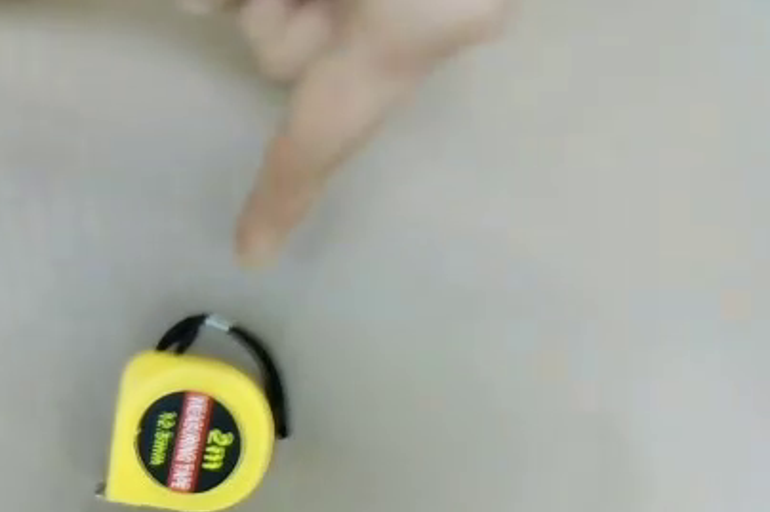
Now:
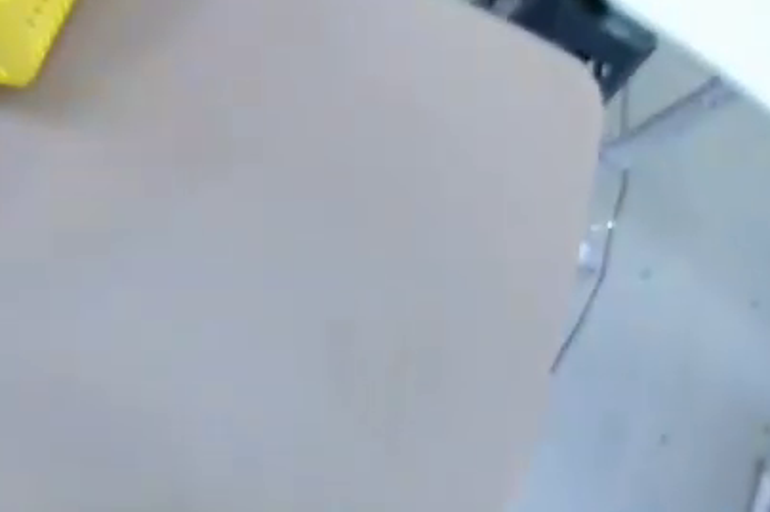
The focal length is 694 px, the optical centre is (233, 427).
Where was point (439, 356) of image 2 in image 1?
[722, 484]
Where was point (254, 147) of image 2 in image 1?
[506, 113]
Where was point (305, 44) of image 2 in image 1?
out of view
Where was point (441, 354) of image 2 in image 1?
[724, 481]
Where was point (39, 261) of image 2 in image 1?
[104, 320]
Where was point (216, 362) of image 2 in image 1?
[419, 505]
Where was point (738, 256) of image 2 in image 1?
out of view
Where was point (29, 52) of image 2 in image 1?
out of view
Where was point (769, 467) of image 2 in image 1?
out of view
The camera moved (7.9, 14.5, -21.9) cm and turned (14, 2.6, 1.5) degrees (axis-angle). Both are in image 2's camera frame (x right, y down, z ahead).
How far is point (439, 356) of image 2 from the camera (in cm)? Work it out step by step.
Same point in image 1: (722, 484)
Lens distortion: too large to triangulate
Estimated depth: about 50.2 cm
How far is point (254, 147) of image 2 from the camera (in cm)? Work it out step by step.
Same point in image 1: (506, 113)
Lens distortion: too large to triangulate
Estimated depth: about 49.0 cm
